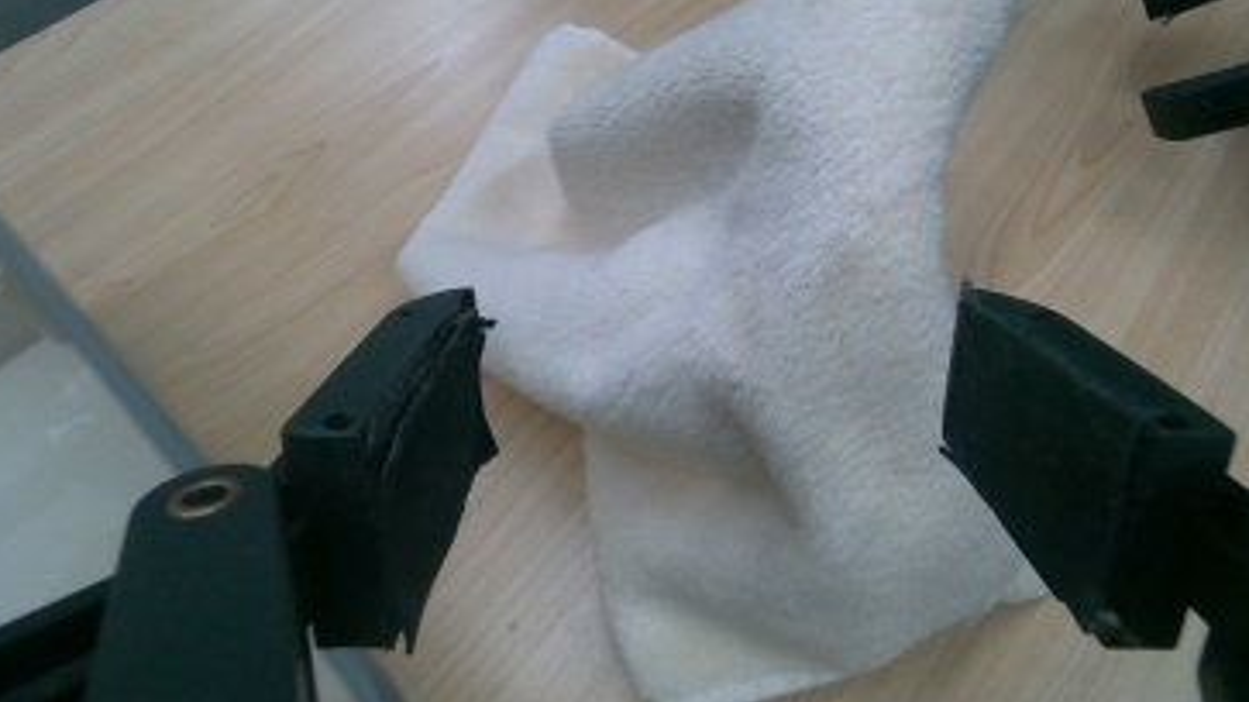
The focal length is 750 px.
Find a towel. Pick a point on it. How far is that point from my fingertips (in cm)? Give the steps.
Where the fingertips would meet: at (700, 346), depth ~ 11.4 cm
Towel: at (755, 411), depth ~ 17.2 cm
Forward = object depth - fingertip depth = 17.2 - 11.4 = 5.8 cm
Right of the fingertips ~ 1.8 cm
Down from the fingertips ~ 1.9 cm
Straight-line distance = sqrt(forward**2 + right**2 + down**2) = sqrt(5.8**2 + 1.8**2 + 1.9**2) = 6.4 cm
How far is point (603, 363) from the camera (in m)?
0.201
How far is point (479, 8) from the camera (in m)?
0.395
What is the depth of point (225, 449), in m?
0.268
